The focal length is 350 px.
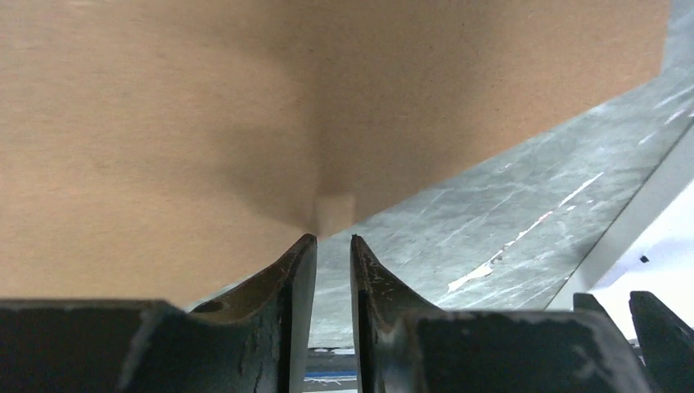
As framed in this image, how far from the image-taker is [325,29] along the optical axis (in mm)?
88

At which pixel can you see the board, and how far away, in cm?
(164, 123), 10.2 cm

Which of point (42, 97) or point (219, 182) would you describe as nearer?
point (42, 97)

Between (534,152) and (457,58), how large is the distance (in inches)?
2.33

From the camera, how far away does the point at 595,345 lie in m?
0.032

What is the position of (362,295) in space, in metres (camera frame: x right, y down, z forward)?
(0.004, 0.023, 0.085)

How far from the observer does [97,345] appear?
0.103ft

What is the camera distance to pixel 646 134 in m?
0.138

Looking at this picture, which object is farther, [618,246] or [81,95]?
[618,246]

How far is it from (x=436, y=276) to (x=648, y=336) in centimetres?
11.2

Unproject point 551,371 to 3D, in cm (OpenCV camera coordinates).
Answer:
(1.8, 1.5, 3.0)

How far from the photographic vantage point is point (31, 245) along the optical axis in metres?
0.135

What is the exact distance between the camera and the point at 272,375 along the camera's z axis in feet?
0.206

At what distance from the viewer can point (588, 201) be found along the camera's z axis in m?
0.170

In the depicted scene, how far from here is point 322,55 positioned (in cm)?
9.3

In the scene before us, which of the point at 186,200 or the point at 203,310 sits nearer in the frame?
the point at 203,310

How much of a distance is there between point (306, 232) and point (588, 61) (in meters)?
0.118

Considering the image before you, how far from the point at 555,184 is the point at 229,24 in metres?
0.144
